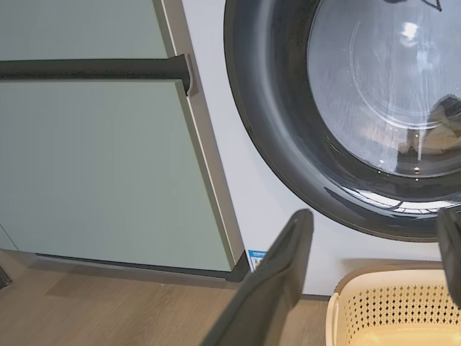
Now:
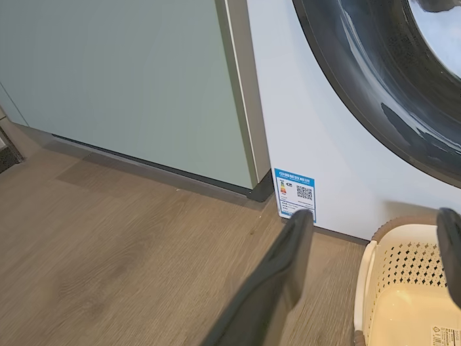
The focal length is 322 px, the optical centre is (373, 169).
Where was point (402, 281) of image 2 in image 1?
[369, 325]
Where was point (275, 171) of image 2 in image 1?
[249, 252]
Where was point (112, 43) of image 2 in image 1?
[107, 173]
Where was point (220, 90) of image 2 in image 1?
[199, 196]
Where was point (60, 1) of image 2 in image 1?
[62, 147]
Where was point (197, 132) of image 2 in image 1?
[181, 231]
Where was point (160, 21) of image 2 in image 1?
[148, 153]
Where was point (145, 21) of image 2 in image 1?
[136, 155]
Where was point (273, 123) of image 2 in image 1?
[244, 214]
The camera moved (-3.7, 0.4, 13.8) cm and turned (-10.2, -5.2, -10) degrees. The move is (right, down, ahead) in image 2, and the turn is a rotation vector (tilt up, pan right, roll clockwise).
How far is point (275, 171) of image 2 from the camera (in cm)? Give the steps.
Same point in image 1: (249, 252)
Lens distortion: small
Without the rotation = (249, 252) rotated by (10.2, 5.2, 10) degrees = (277, 173)
Parallax in x = 277 − 275 = 2 px, too small to triangulate
Estimated depth ≈ 49.6 cm
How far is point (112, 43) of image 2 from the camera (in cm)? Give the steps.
Same point in image 1: (107, 173)
Lens distortion: too large to triangulate
Estimated depth ≈ 41.0 cm
